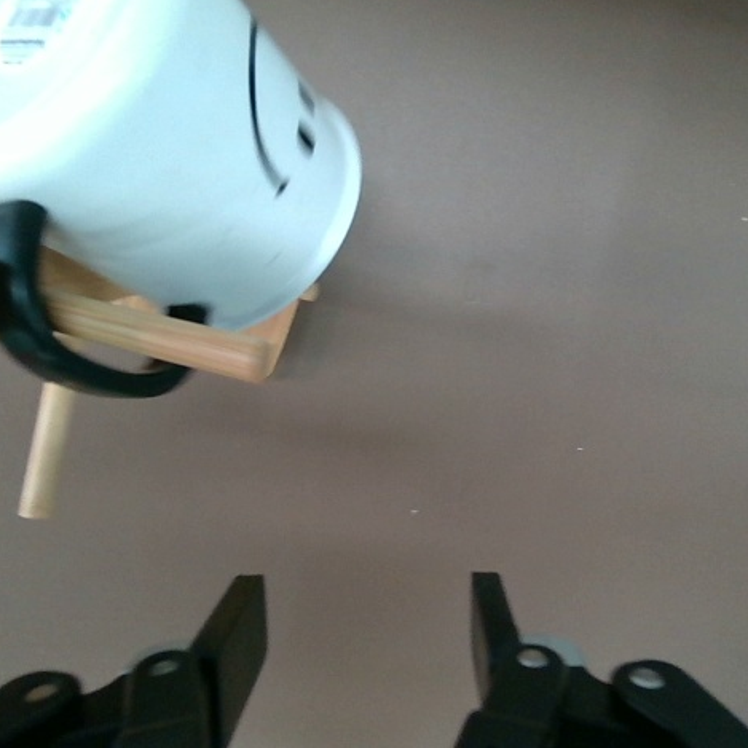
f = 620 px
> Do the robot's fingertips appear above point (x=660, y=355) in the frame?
No.
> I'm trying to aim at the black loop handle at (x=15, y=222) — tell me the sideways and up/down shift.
Left: 0.075 metres; up: 0.097 metres.
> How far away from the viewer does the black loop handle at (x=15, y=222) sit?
Roughly 0.133 metres.
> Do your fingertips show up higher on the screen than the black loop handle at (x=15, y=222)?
No.
